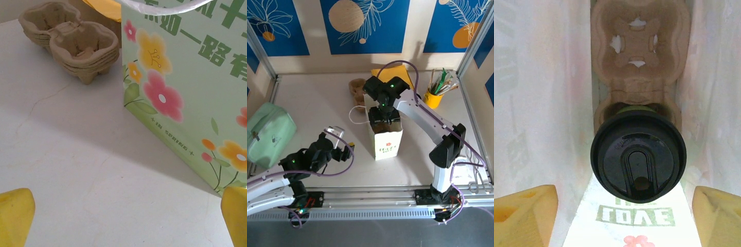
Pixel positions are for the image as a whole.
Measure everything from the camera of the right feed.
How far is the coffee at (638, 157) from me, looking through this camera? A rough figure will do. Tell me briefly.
Somewhere near 7 inches.
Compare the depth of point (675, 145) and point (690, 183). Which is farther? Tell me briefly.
That would be point (690, 183).
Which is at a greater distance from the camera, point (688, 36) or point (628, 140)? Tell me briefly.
My answer is point (688, 36).
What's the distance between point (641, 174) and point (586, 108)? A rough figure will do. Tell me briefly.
3 inches or so.
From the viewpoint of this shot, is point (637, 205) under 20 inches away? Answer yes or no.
Yes
